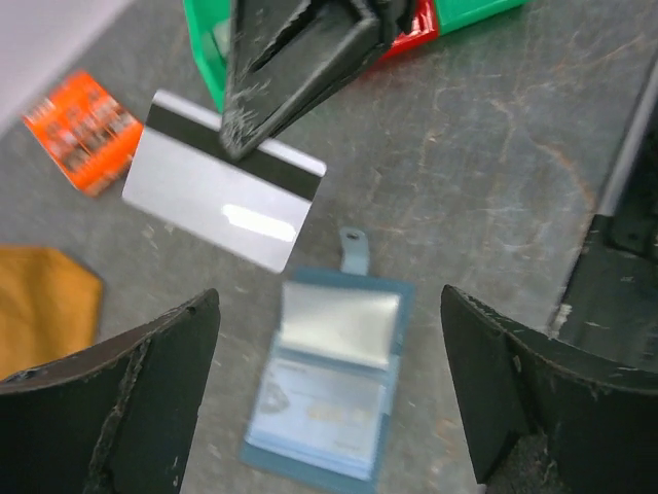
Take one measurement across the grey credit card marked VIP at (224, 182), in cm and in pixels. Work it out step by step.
Actual size ≈ 8.3 cm
Edge pixels: (138, 144), (304, 219)
Size in the image = √((304 - 138)² + (219 - 144)²) = 182 px
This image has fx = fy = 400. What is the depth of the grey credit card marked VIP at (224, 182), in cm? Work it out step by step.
Depth = focal length × actual size / size in the image = 400 × 8.3 / 182 = 18.2 cm
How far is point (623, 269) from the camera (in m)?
0.299
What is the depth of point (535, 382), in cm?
7.6
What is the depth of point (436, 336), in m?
0.310
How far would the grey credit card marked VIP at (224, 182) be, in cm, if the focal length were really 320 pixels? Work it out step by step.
Depth = focal length × actual size / size in the image = 320 × 8.3 / 182 = 14.6 cm
